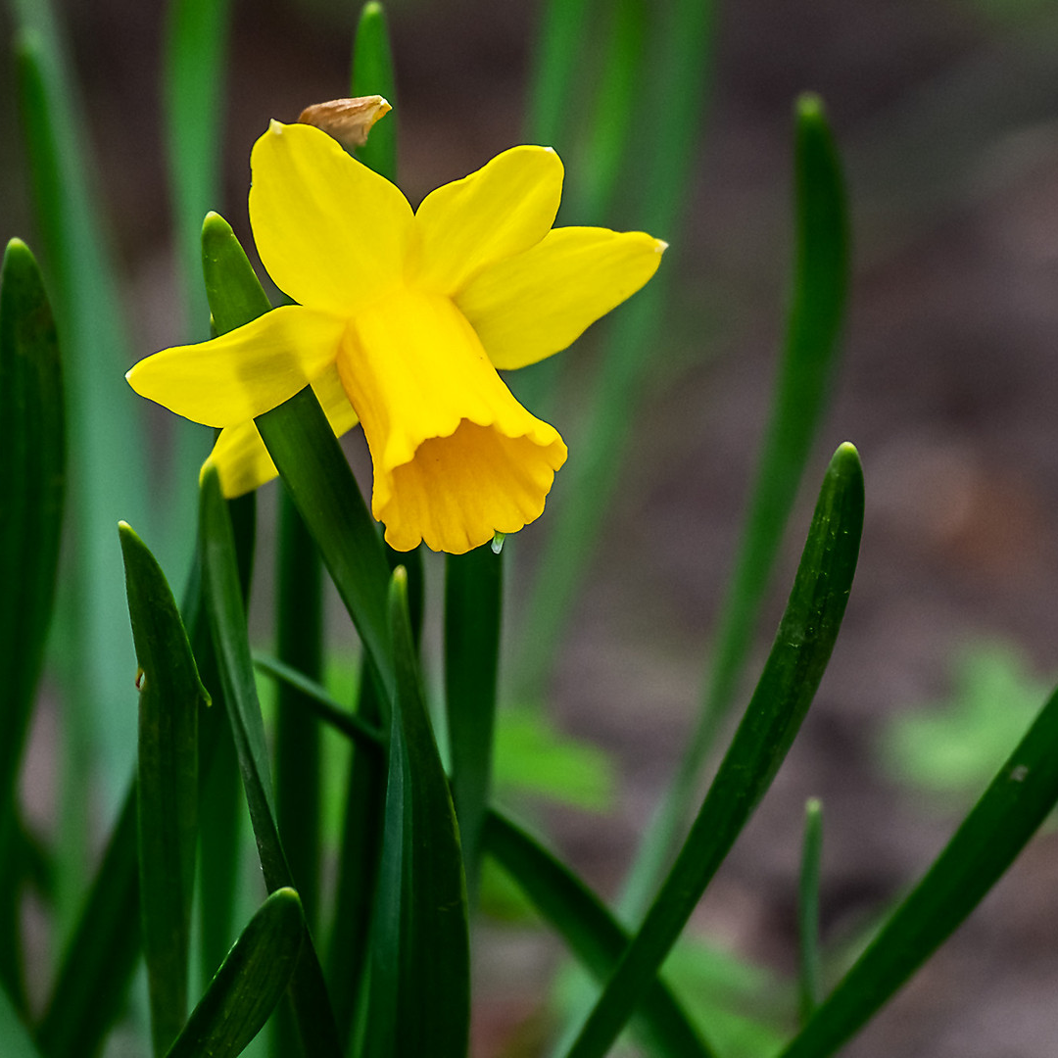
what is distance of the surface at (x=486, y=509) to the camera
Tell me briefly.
16.4 centimeters or so.

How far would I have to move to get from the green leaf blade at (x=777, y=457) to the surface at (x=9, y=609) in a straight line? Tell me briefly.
About 11.0 centimeters apart.

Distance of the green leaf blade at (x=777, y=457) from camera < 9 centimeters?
No.

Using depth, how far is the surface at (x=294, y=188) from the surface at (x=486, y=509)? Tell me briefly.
Somewhere around 3.8 centimeters.

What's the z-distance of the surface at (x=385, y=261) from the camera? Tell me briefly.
16.0 centimeters from the camera.

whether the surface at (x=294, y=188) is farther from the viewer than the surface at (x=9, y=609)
No.

